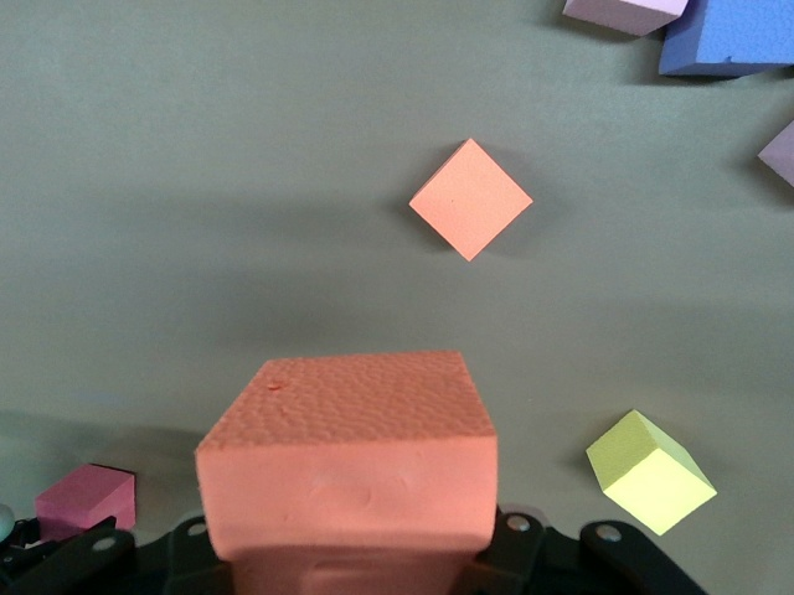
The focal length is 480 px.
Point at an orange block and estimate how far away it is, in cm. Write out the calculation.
Position in the image: (469, 198)
Edge pixels: (438, 232), (501, 169)
Apparent span = sqrt((501 - 438)^2 + (232 - 169)^2) = 89 px
Physical span ≈ 5.8 cm
Depth = focal length * physical span / apparent span = 480 * 5.8 / 89 = 31.3 cm
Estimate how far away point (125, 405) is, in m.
0.478
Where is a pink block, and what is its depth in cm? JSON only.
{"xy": [94, 492], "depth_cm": 46.5}
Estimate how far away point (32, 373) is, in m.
0.480
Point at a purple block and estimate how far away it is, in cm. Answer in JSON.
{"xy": [627, 19], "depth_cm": 30.7}
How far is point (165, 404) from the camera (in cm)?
47.2
